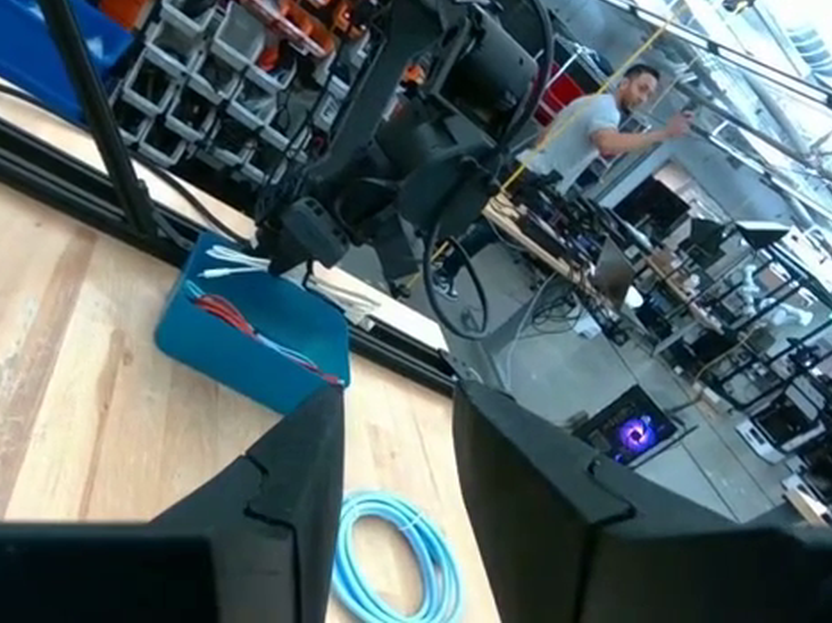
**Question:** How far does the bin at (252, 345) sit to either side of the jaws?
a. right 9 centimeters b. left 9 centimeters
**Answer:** b. left 9 centimeters

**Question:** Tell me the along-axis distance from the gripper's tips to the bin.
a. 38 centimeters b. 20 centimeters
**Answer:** a. 38 centimeters

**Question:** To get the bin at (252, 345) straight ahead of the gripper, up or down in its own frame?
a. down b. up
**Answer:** a. down

